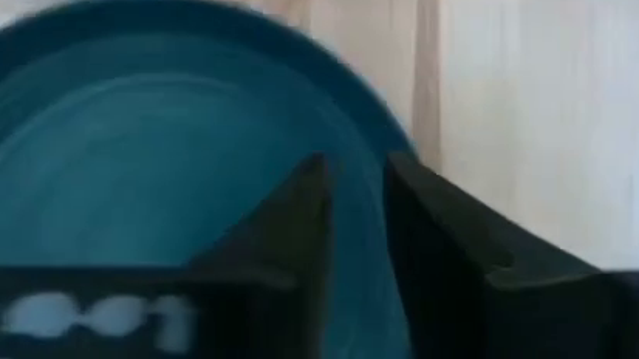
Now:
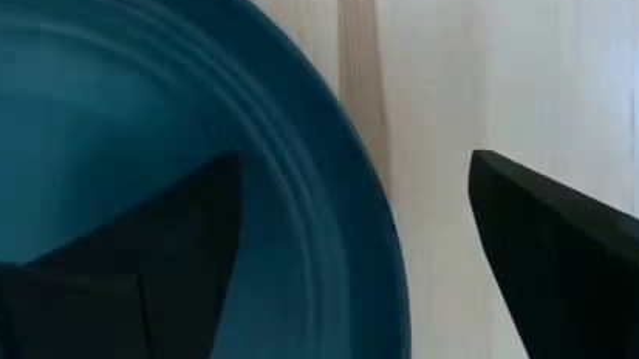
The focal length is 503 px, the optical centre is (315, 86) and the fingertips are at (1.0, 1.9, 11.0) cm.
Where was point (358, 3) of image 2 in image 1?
[427, 92]
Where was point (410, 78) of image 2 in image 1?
[462, 151]
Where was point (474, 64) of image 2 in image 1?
[510, 145]
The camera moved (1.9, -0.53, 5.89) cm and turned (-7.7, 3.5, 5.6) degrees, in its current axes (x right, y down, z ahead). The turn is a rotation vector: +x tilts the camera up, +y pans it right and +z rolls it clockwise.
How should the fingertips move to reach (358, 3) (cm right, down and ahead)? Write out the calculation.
In image 1: (427, 92)
Lens distortion: small
Without the rotation = (427, 92) rotated by (7.7, -3.5, -5.6) degrees = (393, 15)
Parallax in x = 393 - 358 = 35 px
Pixels from centre = 393 - 315 = 78 px
Depth = (focal length × move right - pixels from centre × move ahead) / parallax = (503 × 1.9 - 78 × 5.89) / 35 = (955.7 - 459.42) / 35 = 496.28 / 35 = 14.2 cm
Right of the camera = (x - centre x) × depth / focal length = (358 - 315) × 14.2 / 503 = 1.2 cm
Down from the camera = (y - centre y) × depth / focal length = (3 - 86) × 14.2 / 503 = -2.3 cm
From the fingertips = (right, down, depth) - fingertips = (1.2, -2.3, 14.2) - (1.0, 1.9, 11.0) = (0.2, -4.2, 3.2) cm
Would closing now pinch that exact spot? no
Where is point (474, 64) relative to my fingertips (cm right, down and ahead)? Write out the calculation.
In image 1: (510, 145)
Lens distortion: small
Without the rotation = (510, 145) rotated by (7.7, -3.5, -5.6) degrees = (476, 59)
Parallax in y = 59 - 64 = -5 px, too small to triangulate
Estimated depth ≈ 14.7 cm
Right of the camera = (x - centre x) × depth / focal length = (474 - 315) × 14.7 / 503 = 4.6 cm
Down from the camera = (y - centre y) × depth / focal length = (64 - 86) × 14.7 / 503 = -0.6 cm
From the fingertips = (right, down, depth) - fingertips = (4.6, -0.6, 14.7) - (1.0, 1.9, 11.0) = (3.6, -2.5, 3.7) cm
Would closing now pinch that exact spot? no
